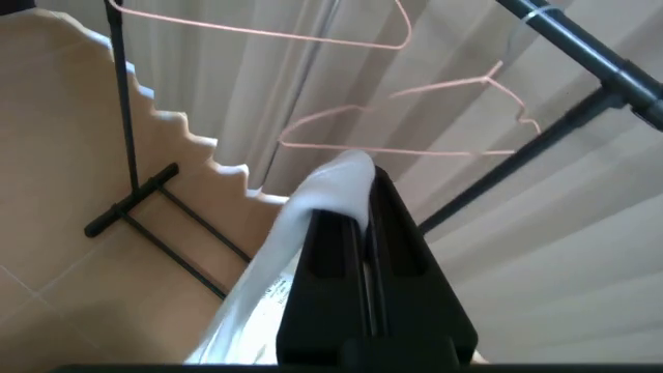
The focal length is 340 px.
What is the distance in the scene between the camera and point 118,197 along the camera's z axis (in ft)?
4.080

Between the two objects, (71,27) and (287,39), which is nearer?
(287,39)

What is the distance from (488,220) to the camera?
3.100 ft

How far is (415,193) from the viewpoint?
3.407 ft

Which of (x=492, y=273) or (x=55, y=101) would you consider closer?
(x=492, y=273)

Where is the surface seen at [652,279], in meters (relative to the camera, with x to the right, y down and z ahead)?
(0.755, 0.218, 0.770)

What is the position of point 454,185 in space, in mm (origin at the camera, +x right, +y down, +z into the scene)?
(359, 2, 945)

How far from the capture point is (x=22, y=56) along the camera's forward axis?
137.4 cm

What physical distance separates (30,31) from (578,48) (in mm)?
1971

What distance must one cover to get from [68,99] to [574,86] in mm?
1696

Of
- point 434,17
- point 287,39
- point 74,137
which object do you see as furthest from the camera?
point 74,137

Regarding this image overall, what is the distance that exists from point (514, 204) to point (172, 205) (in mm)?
1167

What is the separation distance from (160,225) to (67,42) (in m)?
0.985

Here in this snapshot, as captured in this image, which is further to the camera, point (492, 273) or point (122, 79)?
point (492, 273)

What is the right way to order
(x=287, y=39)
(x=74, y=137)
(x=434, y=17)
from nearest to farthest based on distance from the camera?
(x=434, y=17) < (x=287, y=39) < (x=74, y=137)

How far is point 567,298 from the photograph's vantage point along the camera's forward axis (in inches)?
37.23

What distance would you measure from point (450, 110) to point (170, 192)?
1.066m

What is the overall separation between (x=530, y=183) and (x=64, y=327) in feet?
4.458

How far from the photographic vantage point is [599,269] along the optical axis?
2.733ft

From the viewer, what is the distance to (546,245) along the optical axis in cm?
88.2

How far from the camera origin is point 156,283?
45.02 inches

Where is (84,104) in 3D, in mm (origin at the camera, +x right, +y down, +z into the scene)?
(-1000, -335, 1375)

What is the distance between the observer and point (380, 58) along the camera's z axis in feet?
2.734
